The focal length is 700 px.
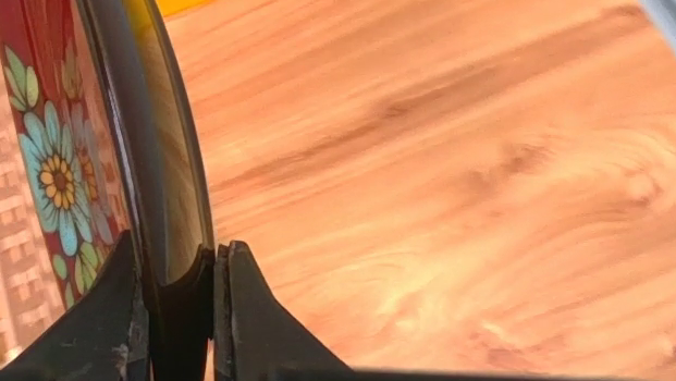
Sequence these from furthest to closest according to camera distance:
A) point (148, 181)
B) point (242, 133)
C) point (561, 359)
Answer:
1. point (242, 133)
2. point (561, 359)
3. point (148, 181)

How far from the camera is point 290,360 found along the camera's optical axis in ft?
0.286

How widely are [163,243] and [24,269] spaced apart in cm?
27.5

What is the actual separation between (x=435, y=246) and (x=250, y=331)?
307 millimetres

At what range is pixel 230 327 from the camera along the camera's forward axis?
9.7cm

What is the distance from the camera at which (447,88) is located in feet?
1.367

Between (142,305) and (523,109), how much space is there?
1.117 feet

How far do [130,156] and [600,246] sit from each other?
0.333 metres

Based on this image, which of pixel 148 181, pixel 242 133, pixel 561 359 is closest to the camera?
pixel 148 181

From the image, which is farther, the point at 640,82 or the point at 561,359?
the point at 640,82

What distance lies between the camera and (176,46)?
42.4 centimetres

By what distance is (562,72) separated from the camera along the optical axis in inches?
16.51

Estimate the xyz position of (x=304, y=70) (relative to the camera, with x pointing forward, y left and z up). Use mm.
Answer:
(420, 21, 71)

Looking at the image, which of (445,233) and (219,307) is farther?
(445,233)

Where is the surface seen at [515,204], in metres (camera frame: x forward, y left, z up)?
(0.401, -0.091, -0.007)

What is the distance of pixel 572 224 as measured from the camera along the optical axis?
0.399m

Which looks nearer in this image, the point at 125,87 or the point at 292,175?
the point at 125,87

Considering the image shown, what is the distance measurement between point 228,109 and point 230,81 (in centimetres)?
1.8

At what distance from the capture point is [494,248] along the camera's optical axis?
1.298 ft

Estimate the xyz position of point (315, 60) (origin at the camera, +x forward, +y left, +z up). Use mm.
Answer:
(421, 15, 77)

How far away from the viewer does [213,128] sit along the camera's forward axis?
1.349 feet

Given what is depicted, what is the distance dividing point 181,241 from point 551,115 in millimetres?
333

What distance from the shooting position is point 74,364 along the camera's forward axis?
0.080 meters
